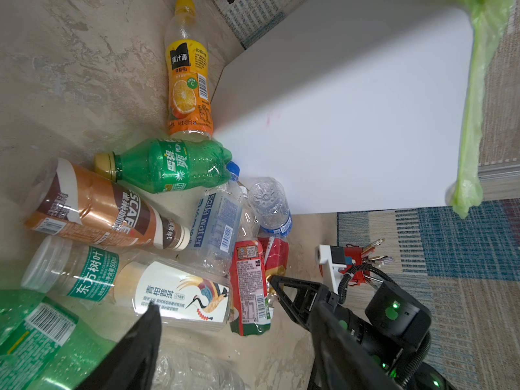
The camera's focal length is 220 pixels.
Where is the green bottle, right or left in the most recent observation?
left

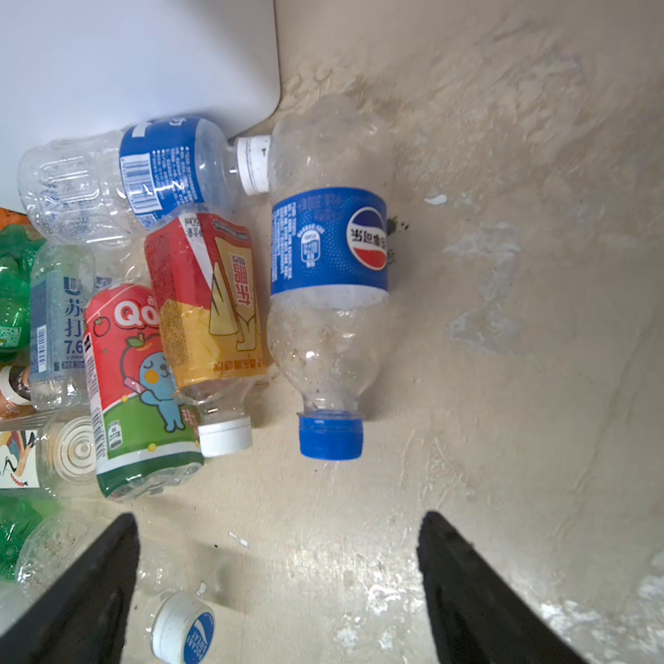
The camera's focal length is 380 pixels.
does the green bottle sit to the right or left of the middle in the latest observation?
left

